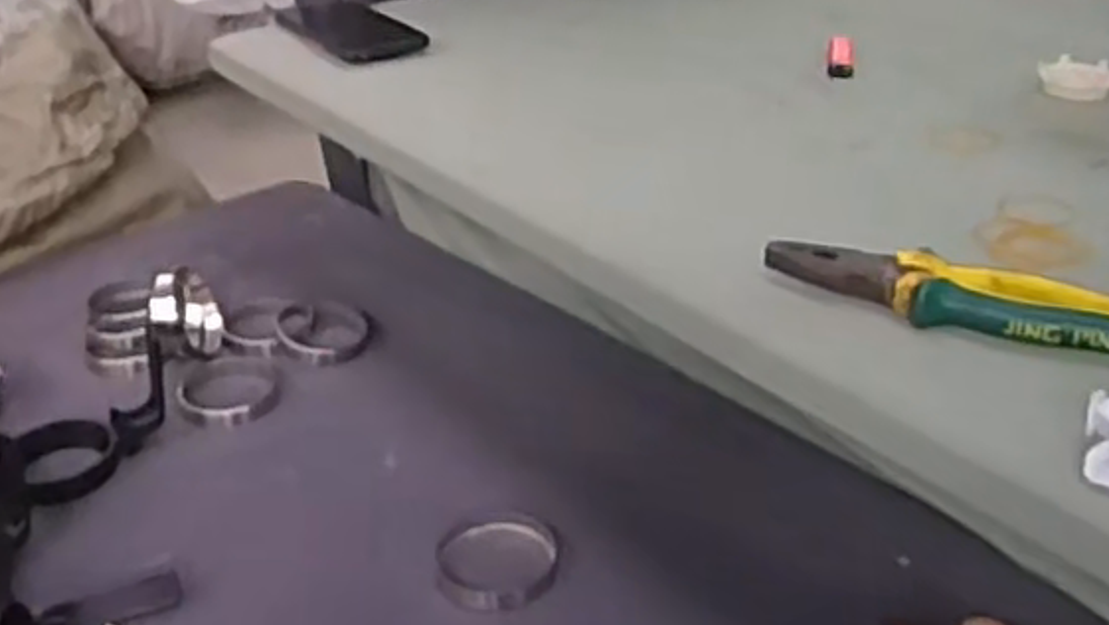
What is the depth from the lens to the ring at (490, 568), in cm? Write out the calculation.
Edge pixels: (435, 560), (559, 560)
True span across the view ≈ 7.4 cm
Span in pixels = 559 - 435 = 124 px
Focal length ≈ 1220 px
Depth = focal length * true span / span in pixels = 1220 * 7.4 / 124 = 72.8 cm
